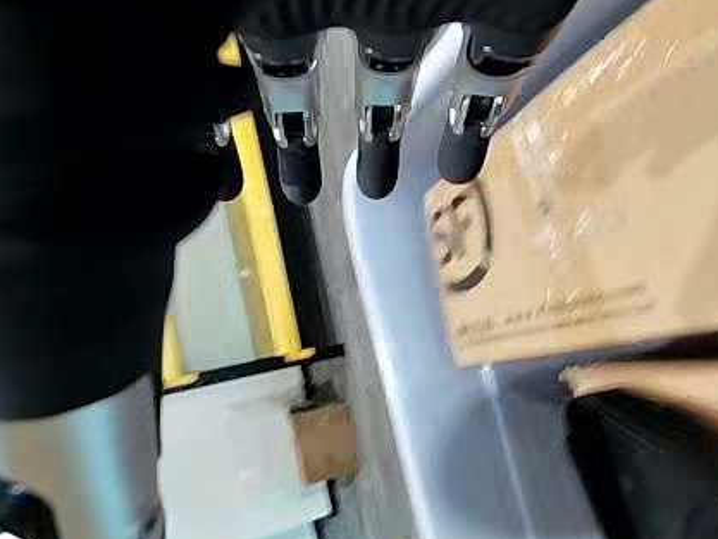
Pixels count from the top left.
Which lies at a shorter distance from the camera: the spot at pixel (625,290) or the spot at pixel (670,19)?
The spot at pixel (670,19).
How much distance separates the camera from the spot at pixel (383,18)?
8.2cm.
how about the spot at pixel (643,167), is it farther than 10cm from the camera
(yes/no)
Yes.
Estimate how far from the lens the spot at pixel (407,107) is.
15.1cm.
